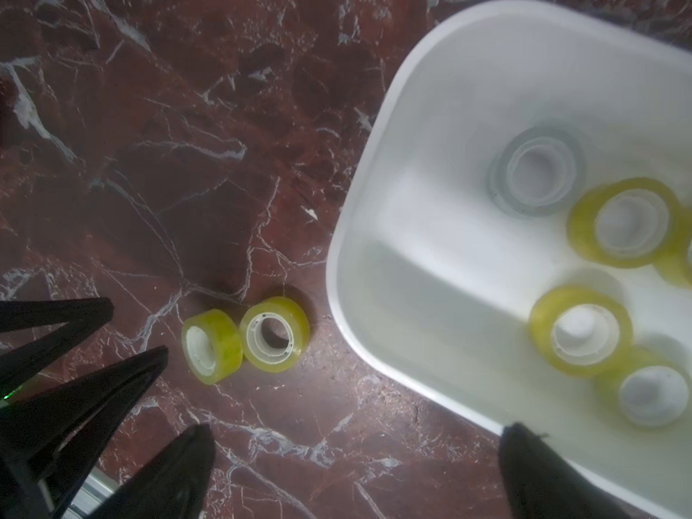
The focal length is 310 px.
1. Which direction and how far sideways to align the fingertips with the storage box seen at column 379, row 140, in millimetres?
That's 10 millimetres right.
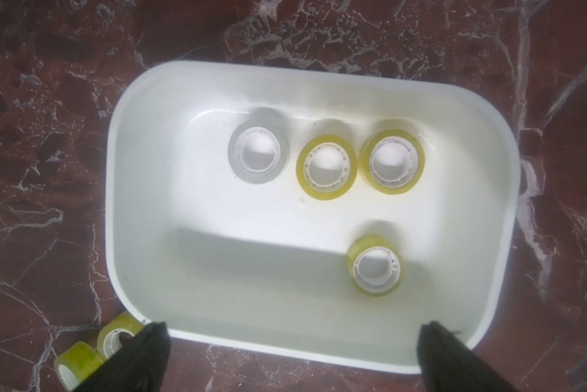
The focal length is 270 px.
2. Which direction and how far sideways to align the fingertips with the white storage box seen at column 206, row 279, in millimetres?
That's 74 millimetres left.
